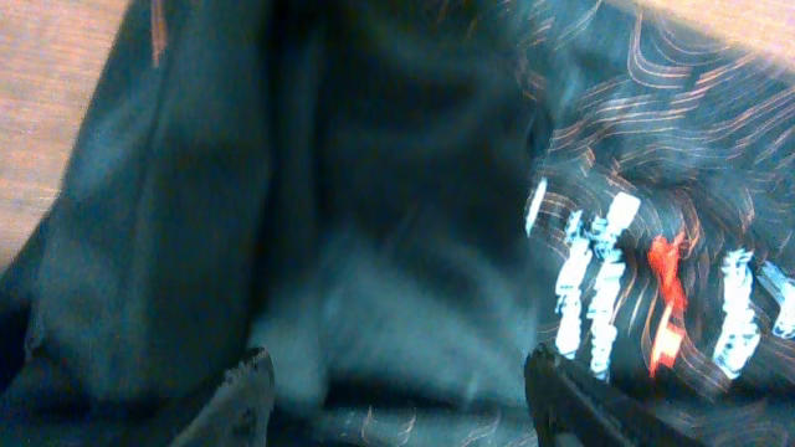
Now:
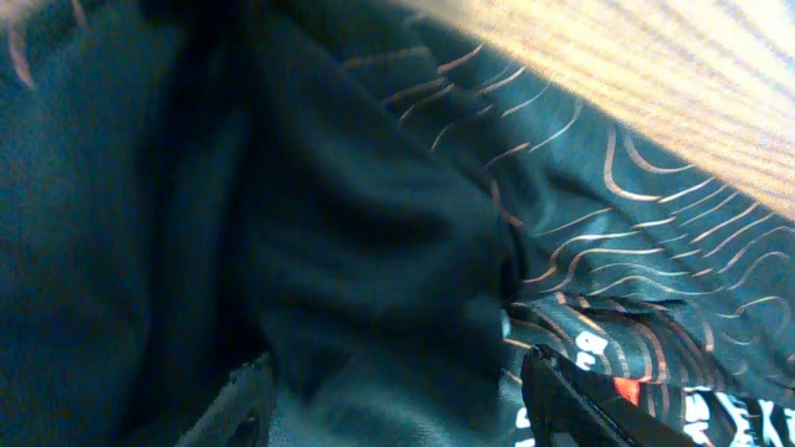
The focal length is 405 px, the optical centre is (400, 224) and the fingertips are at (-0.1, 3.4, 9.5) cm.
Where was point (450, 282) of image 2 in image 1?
[484, 135]
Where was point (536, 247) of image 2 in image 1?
[563, 112]
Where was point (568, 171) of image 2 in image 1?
[595, 51]
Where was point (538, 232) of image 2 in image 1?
[565, 99]
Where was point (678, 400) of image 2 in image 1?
[718, 268]
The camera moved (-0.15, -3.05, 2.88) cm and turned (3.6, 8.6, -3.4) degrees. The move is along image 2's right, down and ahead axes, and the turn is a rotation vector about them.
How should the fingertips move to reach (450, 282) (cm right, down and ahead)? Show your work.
In image 1: (484, 135)
Lens distortion: small
With the camera's turn undone = (484, 135) rotated by (-3.6, -8.6, 3.4) degrees = (426, 166)
Disparity in y = 166 - 282 = -116 px
Pixels from centre = 166 - 224 = -58 px
Depth = (focal length · move down - pixels from centre · move ahead) / disparity = (405 · (-3.05) - (-58) · 2.88) / (-116) = (-1235.25 - (-167.04)) / (-116) = -1068.21 / (-116) = 9.2 cm
Right of the camera = (x - centre x) · depth / focal length = (450 - 400) · 9.2 / 405 = 1.1 cm
Down from the camera = (y - centre y) · depth / focal length = (282 - 224) · 9.2 / 405 = 1.3 cm
From the fingertips = (right, down, depth) - fingertips = (1.1, 1.3, 9.2) - (-0.1, 3.4, 9.5) = (1.2, -2.1, -0.3) cm
If I closed now, would that point be between the fingertips? no
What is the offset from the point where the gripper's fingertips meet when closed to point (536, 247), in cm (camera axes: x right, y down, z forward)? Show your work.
In image 1: (563, 112)
Lens distortion: small
With the camera's turn undone = (563, 112) rotated by (-3.6, -8.6, 3.4) degrees = (499, 151)
Disparity in y = 151 - 247 = -96 px
Pixels from centre = 151 - 224 = -73 px
Depth = (focal length · move down - pixels from centre · move ahead) / disparity = (405 · (-3.05) - (-73) · 2.88) / (-96) = (-1235.25 - (-210.24)) / (-96) = -1025.01 / (-96) = 10.7 cm
Right of the camera = (x - centre x) · depth / focal length = (536 - 400) · 10.7 / 405 = 3.6 cm
Down from the camera = (y - centre y) · depth / focal length = (247 - 224) · 10.7 / 405 = 0.6 cm
From the fingertips = (right, down, depth) - fingertips = (3.6, 0.6, 10.7) - (-0.1, 3.4, 9.5) = (3.7, -2.8, 1.2) cm
If I closed now, would that point be between the fingertips? no
